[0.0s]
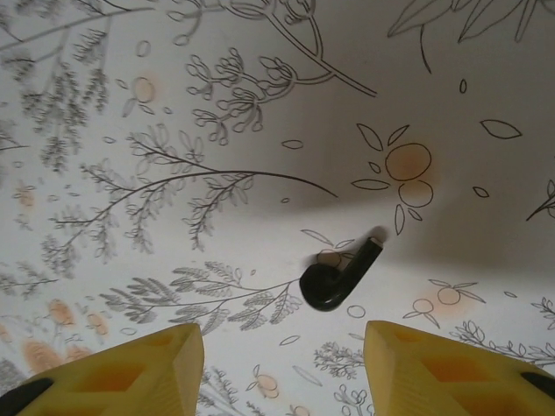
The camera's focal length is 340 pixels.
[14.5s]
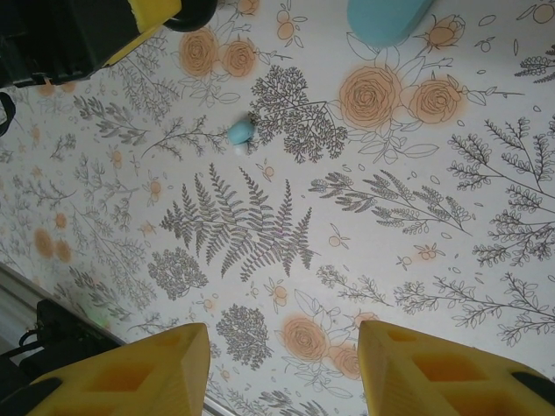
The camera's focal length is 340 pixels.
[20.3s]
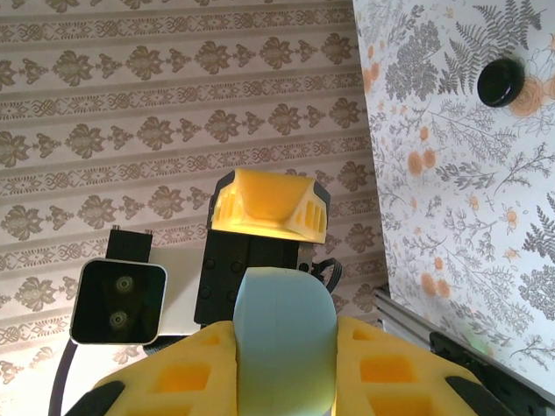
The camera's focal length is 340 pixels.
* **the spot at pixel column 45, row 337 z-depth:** 67.2 cm.
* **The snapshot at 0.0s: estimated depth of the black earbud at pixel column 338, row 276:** 11.7 cm.
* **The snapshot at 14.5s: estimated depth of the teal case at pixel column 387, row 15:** 19.1 cm.
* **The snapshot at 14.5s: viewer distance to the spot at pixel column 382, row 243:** 23.9 cm.
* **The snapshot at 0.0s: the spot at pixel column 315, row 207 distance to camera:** 11.5 cm.
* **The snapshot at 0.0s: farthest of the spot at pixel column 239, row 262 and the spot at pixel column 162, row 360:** The spot at pixel column 239, row 262.
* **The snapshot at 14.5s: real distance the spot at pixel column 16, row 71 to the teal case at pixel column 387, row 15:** 20.2 cm.
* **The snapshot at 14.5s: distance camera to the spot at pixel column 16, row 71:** 17.6 cm.
